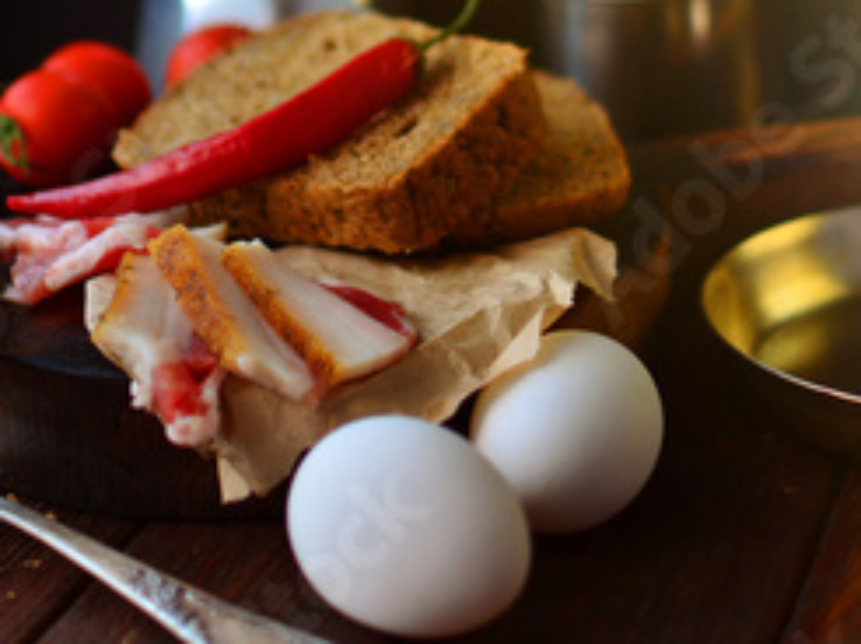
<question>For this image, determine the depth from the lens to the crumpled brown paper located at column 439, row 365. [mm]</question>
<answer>600</answer>
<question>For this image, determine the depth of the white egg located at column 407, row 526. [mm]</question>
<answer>543</answer>
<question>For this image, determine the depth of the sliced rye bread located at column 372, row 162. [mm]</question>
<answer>648</answer>
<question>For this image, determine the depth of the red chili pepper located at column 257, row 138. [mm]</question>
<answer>657</answer>
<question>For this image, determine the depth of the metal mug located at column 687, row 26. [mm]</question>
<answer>785</answer>
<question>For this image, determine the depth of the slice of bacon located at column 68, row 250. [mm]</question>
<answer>647</answer>
